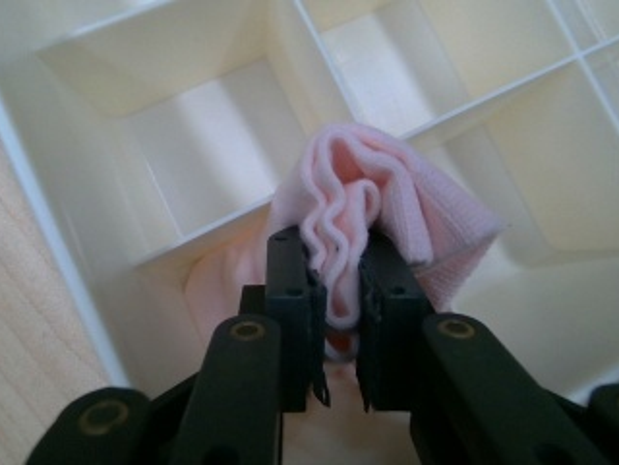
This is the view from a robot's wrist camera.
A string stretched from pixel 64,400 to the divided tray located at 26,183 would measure 0.10 m.
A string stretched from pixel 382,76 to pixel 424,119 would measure 0.02 m.
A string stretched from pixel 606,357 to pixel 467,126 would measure 0.09 m.
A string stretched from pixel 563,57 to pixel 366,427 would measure 0.13 m.
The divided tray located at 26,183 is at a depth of 0.07 m.
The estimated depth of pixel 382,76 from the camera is 0.16 m.
